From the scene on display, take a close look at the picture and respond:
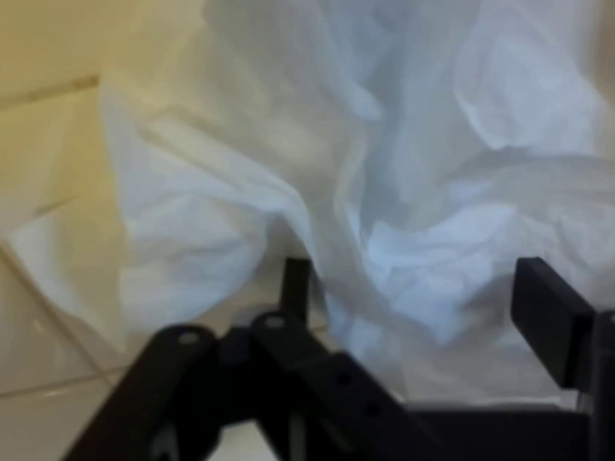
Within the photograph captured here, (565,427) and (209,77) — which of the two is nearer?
(565,427)

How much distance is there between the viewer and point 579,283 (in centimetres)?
16.1

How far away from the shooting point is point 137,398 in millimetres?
96

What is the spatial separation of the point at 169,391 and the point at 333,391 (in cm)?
3.0

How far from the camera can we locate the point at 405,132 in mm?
139

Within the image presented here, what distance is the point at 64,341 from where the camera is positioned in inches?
7.79

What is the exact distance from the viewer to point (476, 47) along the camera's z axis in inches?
5.07

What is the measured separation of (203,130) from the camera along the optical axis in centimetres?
13.8

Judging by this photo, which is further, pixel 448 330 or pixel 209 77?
pixel 448 330

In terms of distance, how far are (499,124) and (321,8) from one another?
54 mm

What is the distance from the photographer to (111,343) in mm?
186

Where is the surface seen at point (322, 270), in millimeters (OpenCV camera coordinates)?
(4, 12, 154)

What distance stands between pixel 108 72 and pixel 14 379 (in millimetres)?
140

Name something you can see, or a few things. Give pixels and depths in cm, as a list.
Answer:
- white serviette [506, 218]: 15.2 cm

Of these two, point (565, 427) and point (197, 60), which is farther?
point (197, 60)

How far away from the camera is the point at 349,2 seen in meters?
0.122

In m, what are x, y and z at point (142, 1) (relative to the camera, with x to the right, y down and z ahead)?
(-0.038, -0.053, 0.124)

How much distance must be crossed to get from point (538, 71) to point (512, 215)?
0.132ft
